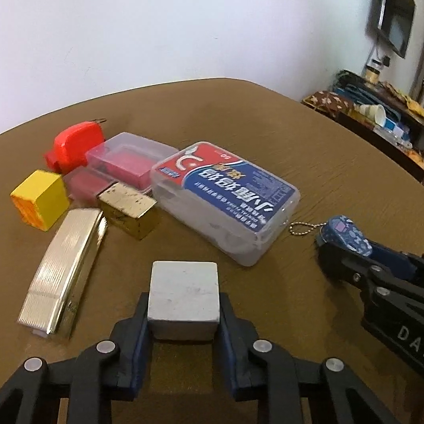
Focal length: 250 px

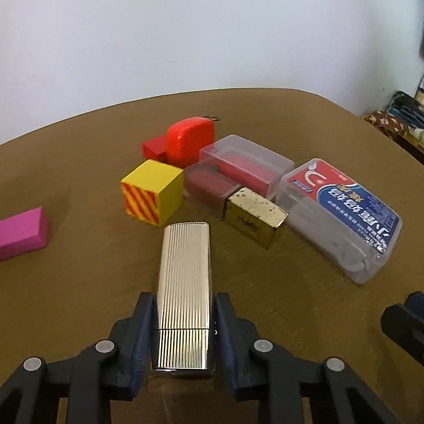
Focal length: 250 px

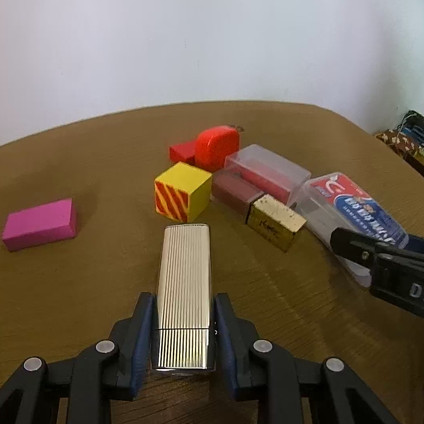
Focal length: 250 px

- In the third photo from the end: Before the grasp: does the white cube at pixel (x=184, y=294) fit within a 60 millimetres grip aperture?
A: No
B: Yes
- B: Yes
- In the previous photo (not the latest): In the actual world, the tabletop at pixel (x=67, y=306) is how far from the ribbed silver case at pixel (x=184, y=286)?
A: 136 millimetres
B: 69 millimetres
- B: 69 millimetres
